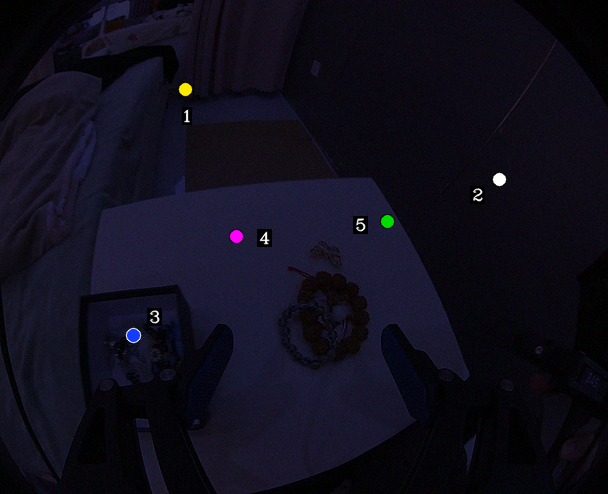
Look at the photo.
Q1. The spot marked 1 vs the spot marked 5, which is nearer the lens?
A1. The spot marked 5

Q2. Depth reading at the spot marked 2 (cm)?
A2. About 40.5 cm

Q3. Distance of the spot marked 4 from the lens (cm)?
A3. About 26.8 cm

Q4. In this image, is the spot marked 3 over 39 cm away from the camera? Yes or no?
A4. No

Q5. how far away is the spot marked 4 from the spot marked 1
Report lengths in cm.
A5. About 145.7 cm

